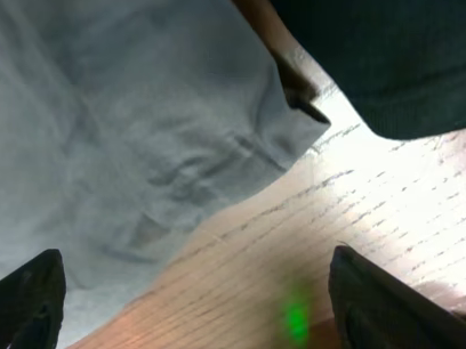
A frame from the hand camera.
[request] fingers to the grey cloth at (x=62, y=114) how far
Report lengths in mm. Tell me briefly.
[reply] Estimated at 82mm.
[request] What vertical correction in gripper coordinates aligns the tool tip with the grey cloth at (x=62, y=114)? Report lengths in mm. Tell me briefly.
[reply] Go 22mm up.
